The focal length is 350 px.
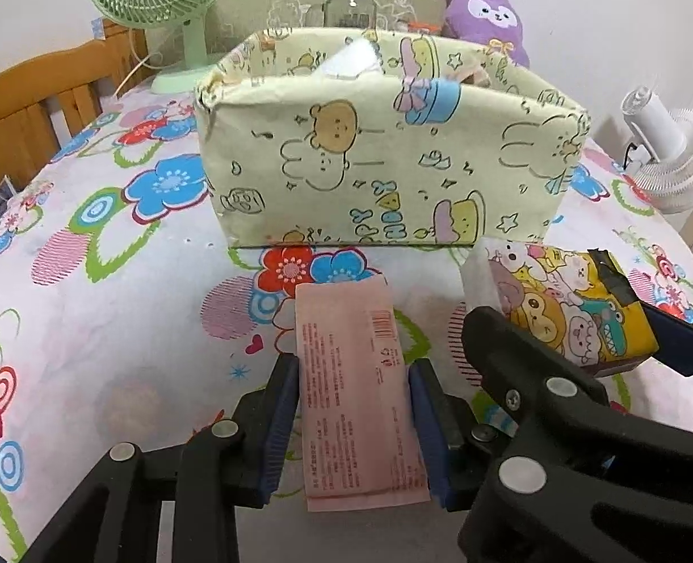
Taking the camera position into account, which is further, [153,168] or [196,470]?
[153,168]

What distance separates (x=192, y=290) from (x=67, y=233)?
142 millimetres

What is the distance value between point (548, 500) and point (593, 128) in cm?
92.2

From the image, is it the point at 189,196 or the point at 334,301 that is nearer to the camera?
the point at 334,301

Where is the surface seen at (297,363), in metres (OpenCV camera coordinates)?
(-0.017, 0.028, 0.116)

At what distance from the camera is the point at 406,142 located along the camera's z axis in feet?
0.472

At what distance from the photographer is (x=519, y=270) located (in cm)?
10.9

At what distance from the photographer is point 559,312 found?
0.098m

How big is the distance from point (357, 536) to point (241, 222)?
0.157 m

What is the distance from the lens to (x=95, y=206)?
225 millimetres

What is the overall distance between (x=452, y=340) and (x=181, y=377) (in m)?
0.129

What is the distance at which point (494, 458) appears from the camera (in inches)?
2.47

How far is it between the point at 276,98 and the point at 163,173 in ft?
0.601

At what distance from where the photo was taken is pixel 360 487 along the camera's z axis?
98 millimetres

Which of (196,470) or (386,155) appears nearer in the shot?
(196,470)

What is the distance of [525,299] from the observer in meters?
0.101

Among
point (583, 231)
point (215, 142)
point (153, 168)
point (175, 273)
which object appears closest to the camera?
point (215, 142)

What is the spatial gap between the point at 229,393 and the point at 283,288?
2.47 inches

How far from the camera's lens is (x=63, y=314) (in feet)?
0.522

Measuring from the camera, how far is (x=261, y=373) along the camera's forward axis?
0.485ft

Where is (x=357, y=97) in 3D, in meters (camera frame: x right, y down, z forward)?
(0.004, -0.073, 0.125)

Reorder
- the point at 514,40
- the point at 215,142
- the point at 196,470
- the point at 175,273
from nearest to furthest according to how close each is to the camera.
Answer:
1. the point at 196,470
2. the point at 215,142
3. the point at 175,273
4. the point at 514,40

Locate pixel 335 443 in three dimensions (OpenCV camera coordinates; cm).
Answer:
(-0.4, 5.2, 10.4)
